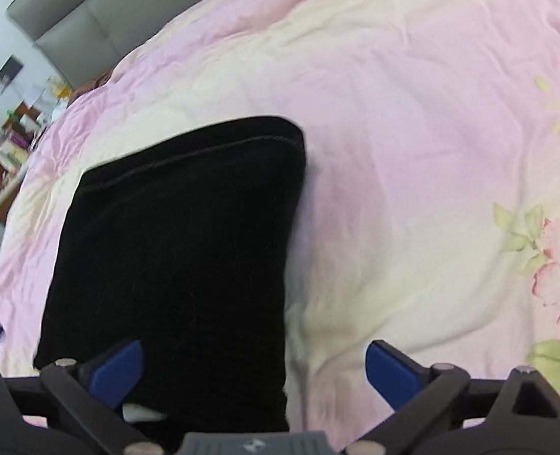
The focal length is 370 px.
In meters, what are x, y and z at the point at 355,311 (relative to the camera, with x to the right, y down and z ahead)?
(0.056, 0.061, 0.269)

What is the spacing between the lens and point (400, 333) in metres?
0.240

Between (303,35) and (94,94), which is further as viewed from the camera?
(94,94)

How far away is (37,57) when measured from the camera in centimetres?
126.8

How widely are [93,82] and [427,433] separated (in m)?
1.387

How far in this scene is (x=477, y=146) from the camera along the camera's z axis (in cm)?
27.9

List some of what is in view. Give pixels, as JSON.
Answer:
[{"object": "pants", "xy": [180, 257]}]

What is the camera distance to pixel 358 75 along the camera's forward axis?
1.316ft

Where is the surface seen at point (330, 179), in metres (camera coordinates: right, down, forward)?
(0.048, -0.046, 0.351)

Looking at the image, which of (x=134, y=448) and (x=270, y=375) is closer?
(x=134, y=448)

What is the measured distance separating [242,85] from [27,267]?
1.849 ft

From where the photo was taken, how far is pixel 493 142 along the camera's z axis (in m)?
0.273

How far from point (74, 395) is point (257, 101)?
0.461m

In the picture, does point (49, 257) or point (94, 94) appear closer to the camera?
point (49, 257)

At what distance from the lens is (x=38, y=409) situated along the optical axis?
2.68 inches

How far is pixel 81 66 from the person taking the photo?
3.752 feet

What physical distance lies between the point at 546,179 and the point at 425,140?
0.115 metres

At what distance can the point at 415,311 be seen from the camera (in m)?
0.242
